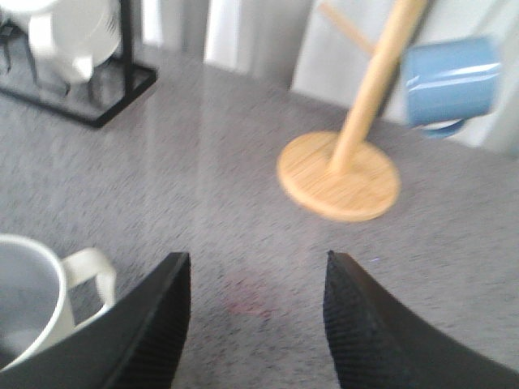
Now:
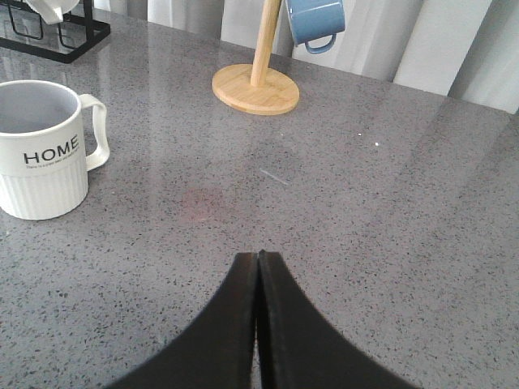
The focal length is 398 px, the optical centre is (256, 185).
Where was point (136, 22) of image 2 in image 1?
[190, 63]
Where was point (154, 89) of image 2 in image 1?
[201, 174]
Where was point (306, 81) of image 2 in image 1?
[403, 158]
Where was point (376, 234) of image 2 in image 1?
out of view
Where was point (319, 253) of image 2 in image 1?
out of view
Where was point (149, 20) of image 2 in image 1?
[207, 59]
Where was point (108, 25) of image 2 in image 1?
[153, 71]
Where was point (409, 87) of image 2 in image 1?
out of view
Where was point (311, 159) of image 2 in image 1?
[419, 312]
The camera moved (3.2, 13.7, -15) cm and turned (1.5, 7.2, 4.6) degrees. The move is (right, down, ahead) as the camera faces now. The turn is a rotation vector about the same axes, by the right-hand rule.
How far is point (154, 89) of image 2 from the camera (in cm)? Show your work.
In image 1: (201, 174)
Lens distortion: small
Without the rotation = (201, 174) rotated by (-1.5, -7.2, -4.6) degrees = (149, 191)
Disparity in y = 191 - 89 = 102 px
Pixels from centre = 191 - 185 = 6 px
Depth = (focal length * move down - pixels from centre * move ahead) / disparity = (398 * 13.7 - 6 * (-15)) / 102 = (5452.6 - (-90)) / 102 = 5542.6 / 102 = 54.3 cm
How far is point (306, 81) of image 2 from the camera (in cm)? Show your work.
In image 1: (403, 158)
Lens distortion: small
Without the rotation = (403, 158) rotated by (-1.5, -7.2, -4.6) degrees = (346, 160)
Disparity in y = 160 - 81 = 79 px
Pixels from centre = 160 - 185 = -25 px
Depth = (focal length * move down - pixels from centre * move ahead) / disparity = (398 * 13.7 - (-25) * (-15)) / 79 = (5452.6 - 375) / 79 = 5077.6 / 79 = 64.3 cm
